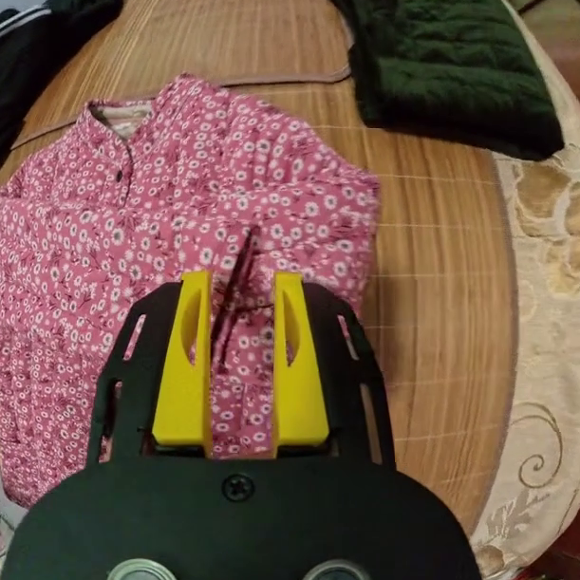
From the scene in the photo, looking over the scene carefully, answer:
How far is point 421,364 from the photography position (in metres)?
0.336

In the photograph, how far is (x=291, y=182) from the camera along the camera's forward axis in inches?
11.57

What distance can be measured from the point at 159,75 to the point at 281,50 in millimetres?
230

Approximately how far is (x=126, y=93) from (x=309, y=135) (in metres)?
0.383

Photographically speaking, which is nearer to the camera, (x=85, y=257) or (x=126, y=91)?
(x=85, y=257)

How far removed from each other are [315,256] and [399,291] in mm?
150

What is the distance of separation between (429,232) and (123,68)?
65.1 centimetres

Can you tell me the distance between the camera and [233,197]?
25.8 cm

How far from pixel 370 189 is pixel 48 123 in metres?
0.681

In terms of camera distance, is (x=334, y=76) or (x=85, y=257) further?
(x=334, y=76)

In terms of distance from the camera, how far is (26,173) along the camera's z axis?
30.6 centimetres

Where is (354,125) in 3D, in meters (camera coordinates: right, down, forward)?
(0.106, -0.245, 0.358)

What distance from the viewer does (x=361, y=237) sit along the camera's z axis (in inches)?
10.96

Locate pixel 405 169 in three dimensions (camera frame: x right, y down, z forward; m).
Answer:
(0.174, -0.173, 0.353)

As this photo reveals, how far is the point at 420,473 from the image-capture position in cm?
32.4

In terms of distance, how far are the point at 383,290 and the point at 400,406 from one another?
6.29 inches

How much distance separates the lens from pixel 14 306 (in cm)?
28.9

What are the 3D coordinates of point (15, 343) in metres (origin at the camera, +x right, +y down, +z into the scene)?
(-0.473, 0.097, 0.297)

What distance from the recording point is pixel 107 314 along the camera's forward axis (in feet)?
0.839

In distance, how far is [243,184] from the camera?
300 millimetres
